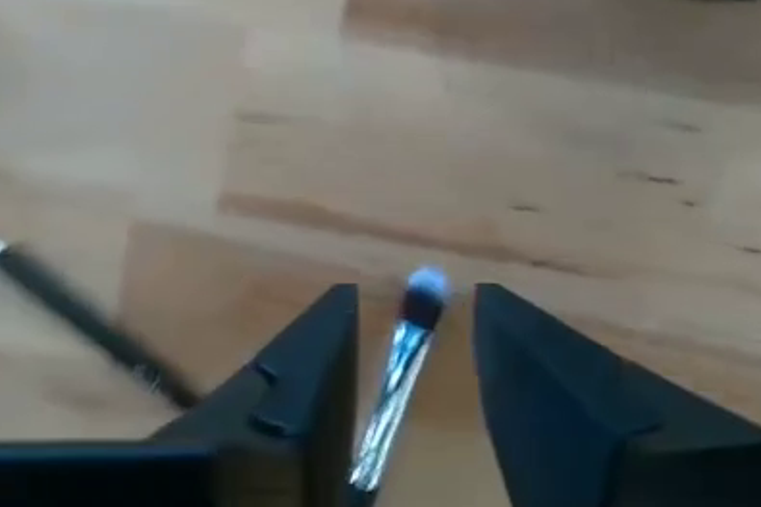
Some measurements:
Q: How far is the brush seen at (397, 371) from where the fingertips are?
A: 49 millimetres.
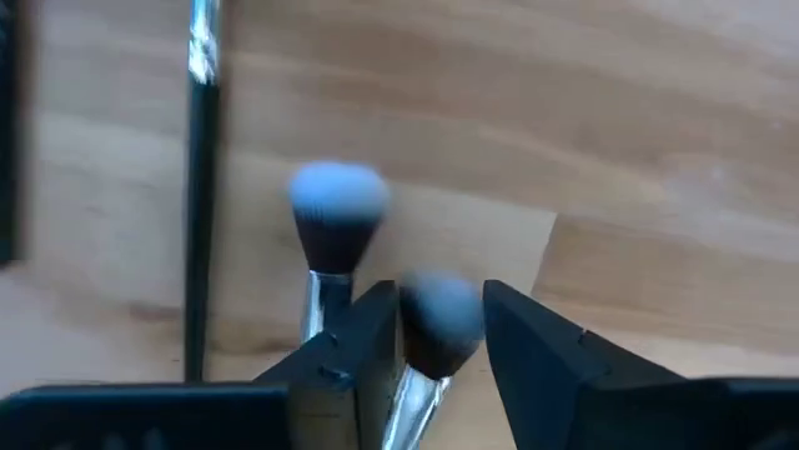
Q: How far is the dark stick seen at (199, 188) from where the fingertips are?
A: 67 millimetres.
